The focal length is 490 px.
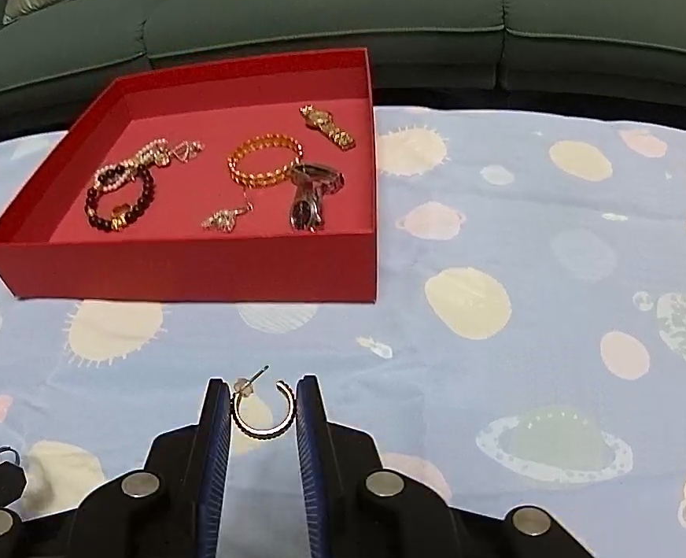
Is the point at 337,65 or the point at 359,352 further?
the point at 337,65

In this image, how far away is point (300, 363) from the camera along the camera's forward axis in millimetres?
231

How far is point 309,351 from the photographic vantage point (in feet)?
0.78

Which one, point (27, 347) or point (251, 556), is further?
point (27, 347)

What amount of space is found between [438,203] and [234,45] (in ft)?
2.28

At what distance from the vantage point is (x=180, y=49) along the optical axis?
2.734 ft

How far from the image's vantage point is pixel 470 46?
803mm

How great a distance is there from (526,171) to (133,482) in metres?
0.32

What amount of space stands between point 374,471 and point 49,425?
203 mm

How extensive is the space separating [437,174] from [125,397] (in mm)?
242

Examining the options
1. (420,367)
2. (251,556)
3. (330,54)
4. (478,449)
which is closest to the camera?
(251,556)

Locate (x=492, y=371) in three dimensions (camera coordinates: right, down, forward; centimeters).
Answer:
(7.2, 4.3, 22.0)

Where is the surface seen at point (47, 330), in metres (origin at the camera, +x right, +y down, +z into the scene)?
(-0.178, 0.033, 0.255)

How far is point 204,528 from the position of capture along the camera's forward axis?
0.235 ft

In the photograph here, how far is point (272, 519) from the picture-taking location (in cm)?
17.9

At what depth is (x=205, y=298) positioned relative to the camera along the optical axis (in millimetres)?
257

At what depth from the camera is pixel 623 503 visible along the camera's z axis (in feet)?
0.55

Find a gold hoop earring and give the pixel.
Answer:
[262, 415]
